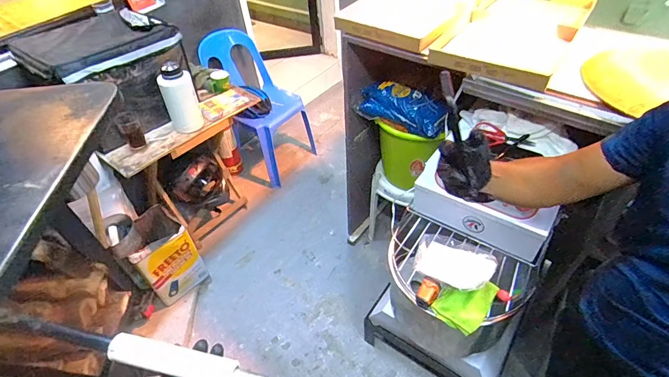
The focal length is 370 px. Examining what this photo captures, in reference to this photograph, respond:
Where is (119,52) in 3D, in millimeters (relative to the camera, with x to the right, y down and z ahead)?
(-799, -503, 1378)

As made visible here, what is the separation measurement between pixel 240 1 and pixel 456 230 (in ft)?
5.745

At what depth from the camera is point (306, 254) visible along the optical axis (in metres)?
1.892

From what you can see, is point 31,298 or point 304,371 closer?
point 31,298

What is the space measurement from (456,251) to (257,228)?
4.155 ft

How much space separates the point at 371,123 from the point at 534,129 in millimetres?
604

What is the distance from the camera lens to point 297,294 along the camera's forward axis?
68.59 inches

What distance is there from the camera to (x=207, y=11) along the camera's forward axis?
195.7 cm

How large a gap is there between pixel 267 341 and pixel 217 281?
16.70 inches

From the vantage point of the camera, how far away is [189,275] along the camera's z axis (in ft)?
5.598

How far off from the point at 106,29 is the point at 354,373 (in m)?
1.704

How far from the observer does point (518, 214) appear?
3.047ft

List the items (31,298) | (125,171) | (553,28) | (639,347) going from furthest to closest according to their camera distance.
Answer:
(125,171) → (553,28) → (31,298) → (639,347)

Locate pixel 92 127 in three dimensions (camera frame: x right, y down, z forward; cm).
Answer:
(-50.5, -12.8, 77.5)

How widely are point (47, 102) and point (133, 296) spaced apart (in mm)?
893

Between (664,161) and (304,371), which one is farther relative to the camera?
(304,371)

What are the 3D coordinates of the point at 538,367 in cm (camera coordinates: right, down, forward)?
(80.8, 70.7, 147.0)

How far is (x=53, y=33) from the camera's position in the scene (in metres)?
1.435

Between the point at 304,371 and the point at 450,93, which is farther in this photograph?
the point at 304,371

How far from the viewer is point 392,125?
1.359 metres

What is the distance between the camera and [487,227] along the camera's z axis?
1011 mm

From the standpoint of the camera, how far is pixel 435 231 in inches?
42.38

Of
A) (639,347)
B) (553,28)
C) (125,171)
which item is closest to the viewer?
(639,347)
